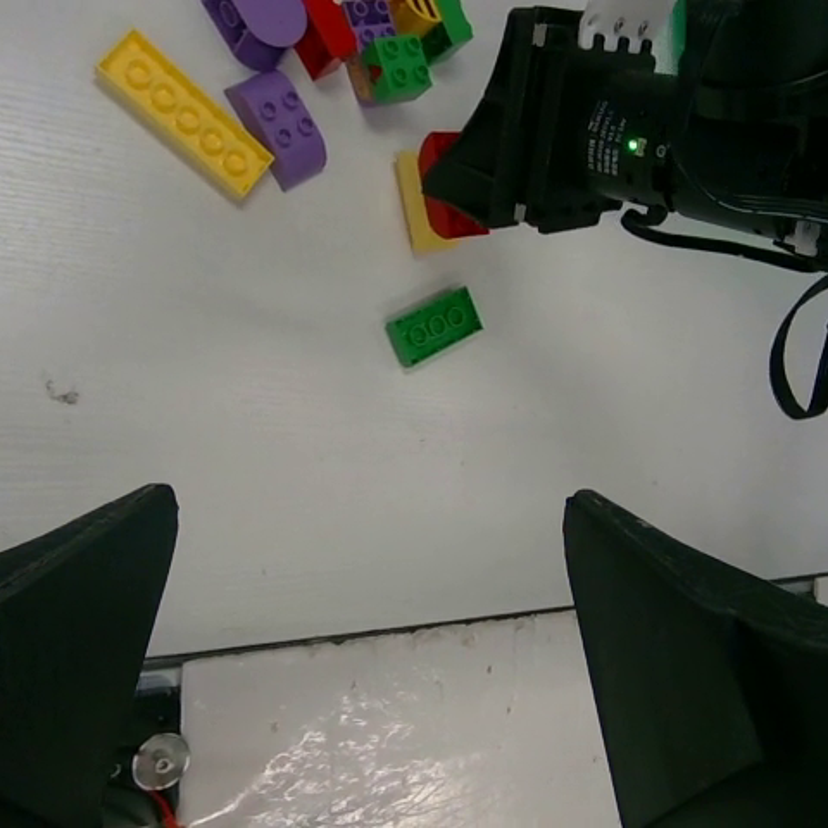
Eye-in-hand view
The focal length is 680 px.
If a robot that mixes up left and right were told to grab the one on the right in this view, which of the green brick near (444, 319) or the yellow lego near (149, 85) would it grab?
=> The yellow lego
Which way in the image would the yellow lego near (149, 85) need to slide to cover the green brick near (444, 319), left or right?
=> Right
